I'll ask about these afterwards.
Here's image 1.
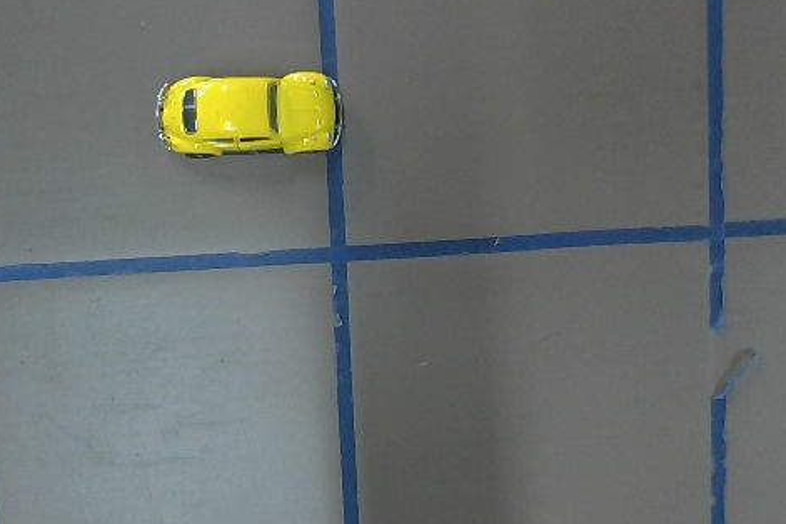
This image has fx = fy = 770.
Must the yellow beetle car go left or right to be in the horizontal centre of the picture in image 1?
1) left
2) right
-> 2)
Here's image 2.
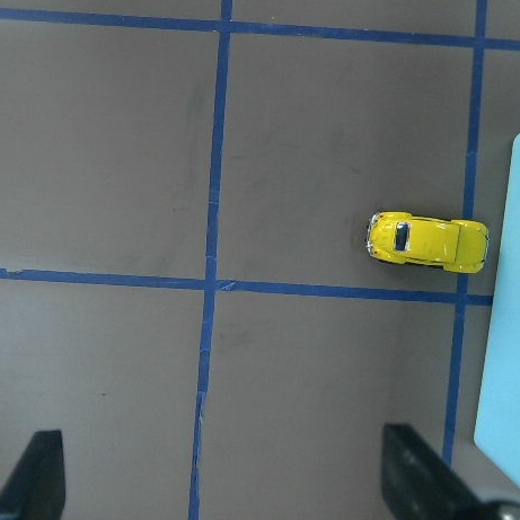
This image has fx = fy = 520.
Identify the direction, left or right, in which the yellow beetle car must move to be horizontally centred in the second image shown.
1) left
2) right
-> 1)
